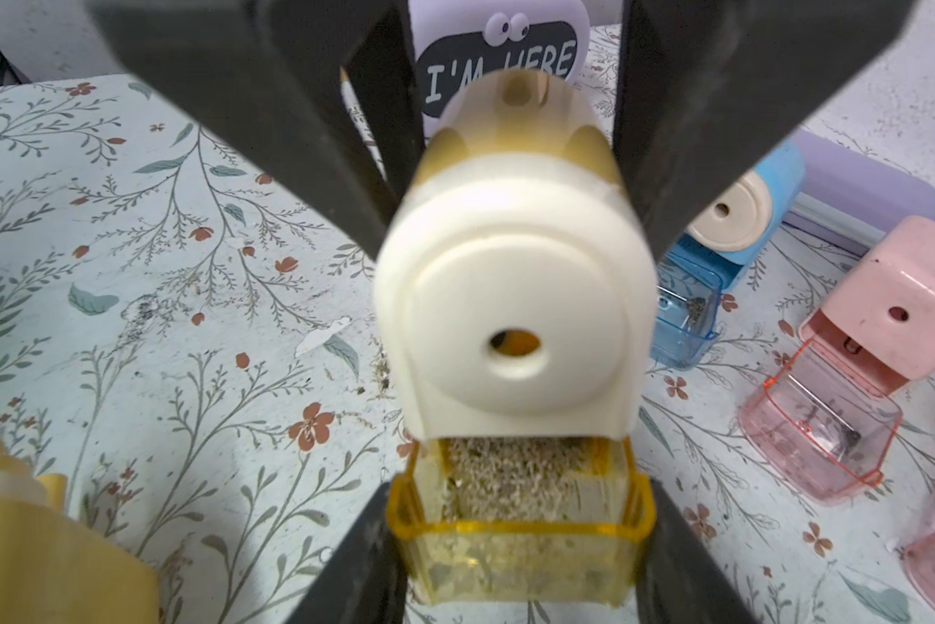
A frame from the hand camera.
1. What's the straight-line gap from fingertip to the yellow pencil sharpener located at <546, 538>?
Close to 0.015 m.
